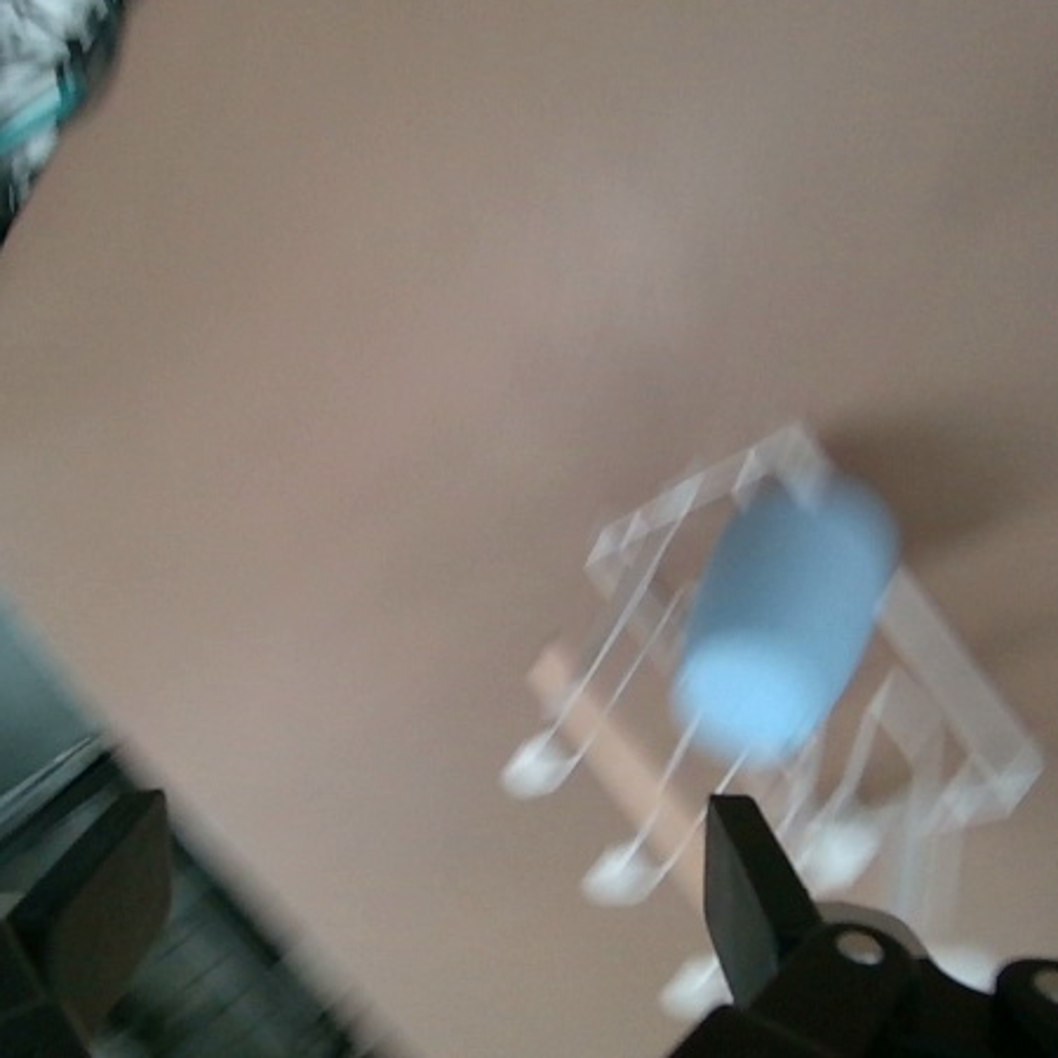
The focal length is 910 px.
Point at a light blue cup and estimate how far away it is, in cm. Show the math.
Position in the image: (786, 612)
Opposite edges: (696, 587), (867, 648)
Span in the image = sqrt((867 - 696)**2 + (648 - 587)**2) = 182 px
Physical span ~ 6.9 cm
Distance from the camera = focal length * physical span / span in the image = 910 * 6.9 / 182 = 34.5 cm
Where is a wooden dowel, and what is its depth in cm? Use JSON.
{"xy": [610, 753], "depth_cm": 38.1}
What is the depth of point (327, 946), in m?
0.91
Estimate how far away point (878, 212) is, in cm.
39.0
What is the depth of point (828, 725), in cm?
52.0
